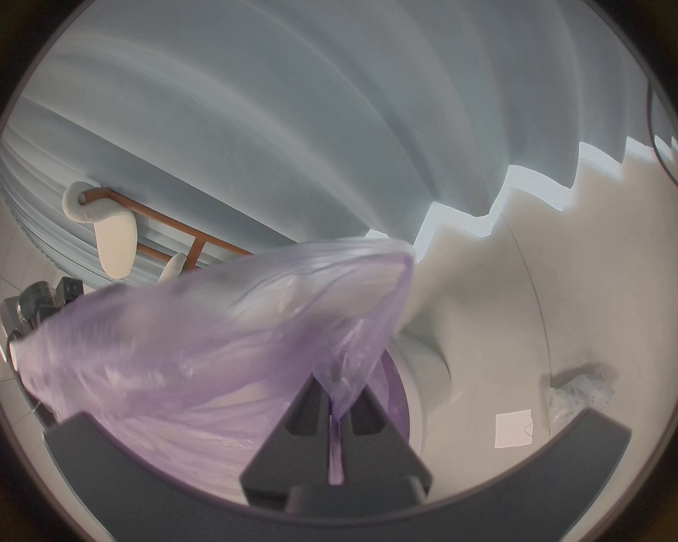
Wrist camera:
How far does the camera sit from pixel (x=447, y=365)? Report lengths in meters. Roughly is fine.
About 0.28 meters.
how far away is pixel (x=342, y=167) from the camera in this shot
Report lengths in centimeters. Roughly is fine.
About 23 centimeters.
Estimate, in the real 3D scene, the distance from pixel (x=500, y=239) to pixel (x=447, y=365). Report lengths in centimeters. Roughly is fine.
About 26 centimeters.
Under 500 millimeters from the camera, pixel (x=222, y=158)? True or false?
True.
